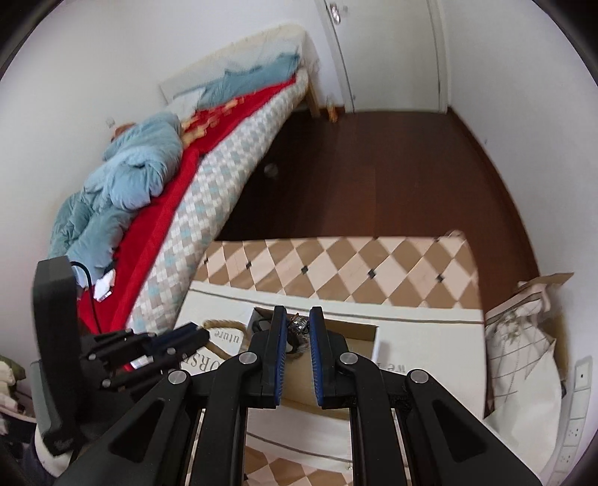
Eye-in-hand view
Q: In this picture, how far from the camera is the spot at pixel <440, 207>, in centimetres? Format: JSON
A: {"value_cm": 93.7}
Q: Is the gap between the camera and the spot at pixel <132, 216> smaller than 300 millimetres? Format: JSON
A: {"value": false}
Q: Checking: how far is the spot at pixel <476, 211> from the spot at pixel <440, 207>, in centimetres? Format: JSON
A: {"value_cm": 20.4}
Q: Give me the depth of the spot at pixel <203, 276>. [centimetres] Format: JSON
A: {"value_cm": 48.1}
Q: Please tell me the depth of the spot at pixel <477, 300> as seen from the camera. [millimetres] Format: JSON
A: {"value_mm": 285}
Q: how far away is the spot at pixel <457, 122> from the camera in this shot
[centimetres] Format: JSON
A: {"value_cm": 128.0}
